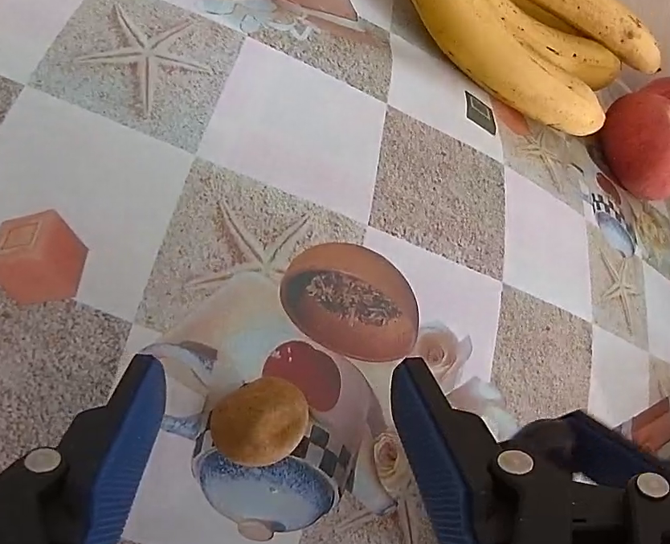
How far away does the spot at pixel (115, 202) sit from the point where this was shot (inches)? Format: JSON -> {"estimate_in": 5.6}
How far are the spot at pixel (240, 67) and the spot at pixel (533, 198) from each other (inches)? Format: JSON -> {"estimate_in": 6.1}
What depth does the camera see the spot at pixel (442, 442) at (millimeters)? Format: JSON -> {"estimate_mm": 90}
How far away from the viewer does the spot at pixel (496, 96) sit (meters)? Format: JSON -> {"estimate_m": 0.251}
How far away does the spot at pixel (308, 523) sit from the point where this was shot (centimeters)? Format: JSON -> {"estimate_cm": 14.0}
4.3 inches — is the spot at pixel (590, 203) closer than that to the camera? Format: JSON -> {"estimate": false}
